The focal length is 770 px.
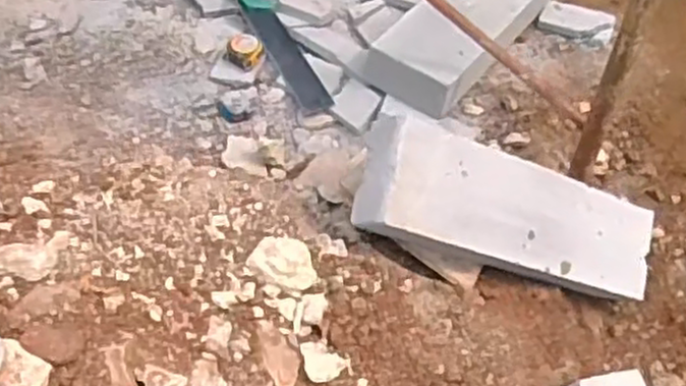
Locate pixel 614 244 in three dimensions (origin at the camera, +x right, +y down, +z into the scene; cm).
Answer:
(51.8, 9.9, 147.8)

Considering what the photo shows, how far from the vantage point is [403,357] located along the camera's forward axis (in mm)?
1214

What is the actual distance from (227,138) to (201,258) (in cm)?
61.8

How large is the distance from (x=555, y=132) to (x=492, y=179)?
54.6 centimetres

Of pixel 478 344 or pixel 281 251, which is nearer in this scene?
pixel 281 251

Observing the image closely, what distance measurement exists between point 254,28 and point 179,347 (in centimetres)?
112.4

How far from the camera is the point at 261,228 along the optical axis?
48.80 inches

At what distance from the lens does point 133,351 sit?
3.259 feet

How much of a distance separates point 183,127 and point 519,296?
0.84 meters

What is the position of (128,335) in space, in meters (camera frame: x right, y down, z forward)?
(-0.279, 0.186, 0.999)

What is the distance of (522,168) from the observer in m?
1.38

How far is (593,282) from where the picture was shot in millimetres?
1433

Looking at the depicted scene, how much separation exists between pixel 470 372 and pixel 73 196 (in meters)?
0.70

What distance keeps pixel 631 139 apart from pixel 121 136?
1.17 m

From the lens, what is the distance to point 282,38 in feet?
6.39

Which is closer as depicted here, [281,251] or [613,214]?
[281,251]

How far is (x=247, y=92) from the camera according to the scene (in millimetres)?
1820

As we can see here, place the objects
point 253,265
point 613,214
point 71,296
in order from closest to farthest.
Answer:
point 71,296
point 253,265
point 613,214

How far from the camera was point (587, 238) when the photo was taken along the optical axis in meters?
1.44

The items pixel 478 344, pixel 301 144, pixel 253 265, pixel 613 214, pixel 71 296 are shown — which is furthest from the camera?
pixel 301 144

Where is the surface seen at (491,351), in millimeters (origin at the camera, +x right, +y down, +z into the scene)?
(250, 269, 1303)

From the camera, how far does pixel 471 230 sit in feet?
4.19

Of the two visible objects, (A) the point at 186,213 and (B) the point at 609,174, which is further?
(B) the point at 609,174
